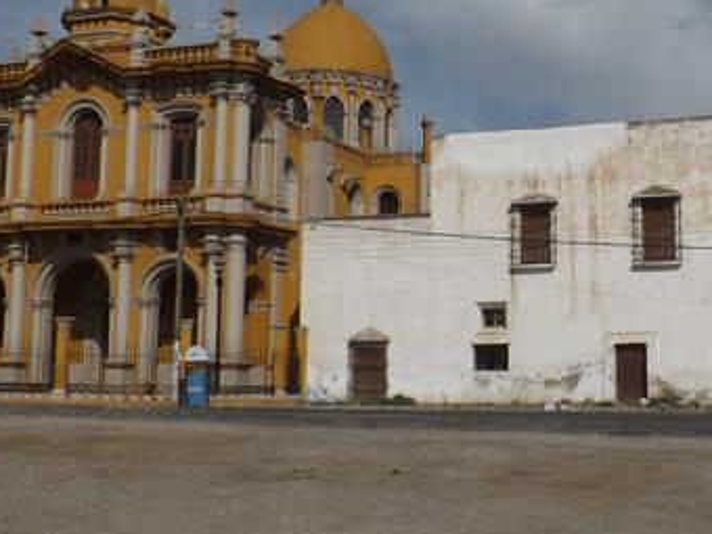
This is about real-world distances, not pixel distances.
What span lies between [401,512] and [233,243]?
24.0 m

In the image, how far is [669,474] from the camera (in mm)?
11986

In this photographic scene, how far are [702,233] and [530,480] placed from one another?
16606 mm

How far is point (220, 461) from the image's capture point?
14.7 m

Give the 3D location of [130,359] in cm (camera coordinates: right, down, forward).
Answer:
(-660, 272, 3444)

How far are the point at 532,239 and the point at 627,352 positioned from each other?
3.90 m

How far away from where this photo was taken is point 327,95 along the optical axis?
157 feet

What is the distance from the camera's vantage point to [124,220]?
114 feet

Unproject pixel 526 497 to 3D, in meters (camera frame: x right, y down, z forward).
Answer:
(1.71, 2.30, 10.99)

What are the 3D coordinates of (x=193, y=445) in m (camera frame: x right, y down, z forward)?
(-2.34, 2.62, 16.95)

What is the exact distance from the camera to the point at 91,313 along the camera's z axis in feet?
124

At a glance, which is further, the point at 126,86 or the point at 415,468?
the point at 126,86

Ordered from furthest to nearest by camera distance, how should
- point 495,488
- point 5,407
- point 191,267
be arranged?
point 191,267 > point 5,407 > point 495,488

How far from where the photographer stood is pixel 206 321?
33.4 m

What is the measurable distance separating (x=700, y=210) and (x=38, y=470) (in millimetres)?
18262

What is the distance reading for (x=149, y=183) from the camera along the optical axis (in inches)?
1403

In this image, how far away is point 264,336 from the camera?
115ft

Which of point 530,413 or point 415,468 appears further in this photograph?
point 530,413

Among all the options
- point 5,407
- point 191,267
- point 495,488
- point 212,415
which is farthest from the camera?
point 191,267

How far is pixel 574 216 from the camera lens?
28555mm

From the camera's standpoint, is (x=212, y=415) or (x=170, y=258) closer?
(x=212, y=415)

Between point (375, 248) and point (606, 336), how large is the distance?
6.88 meters

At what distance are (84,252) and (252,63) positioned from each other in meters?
7.94
